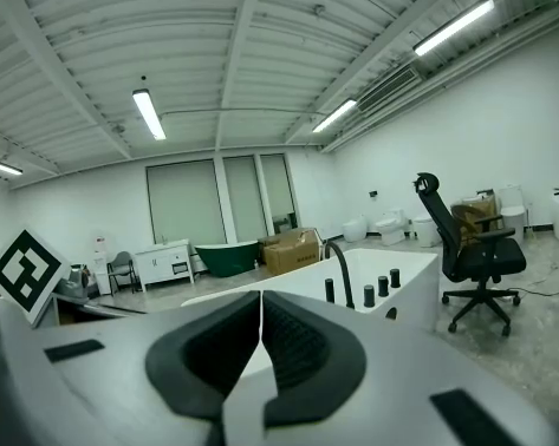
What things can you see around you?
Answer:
I can see a white tub with black fittings, a green bathtub, cardboard boxes, an office chair, toilets, a white cabinet, tall windows, ceiling lights and a green-and-white marker.
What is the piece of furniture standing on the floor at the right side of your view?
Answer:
A black office chair on wheels.
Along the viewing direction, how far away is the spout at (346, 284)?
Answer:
Its depth is about 2.1 ft.
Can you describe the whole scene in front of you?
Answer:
I'm looking through a wide-angle view at a large room with white walls, a ribbed white ceiling and long bright lights. Bathroom fixtures are spread around, including a white tub with black fittings close to me and a green tub by the far wall, along with an office chair and some cardboard boxes. My dark gripper fingers are at the bottom of the view.
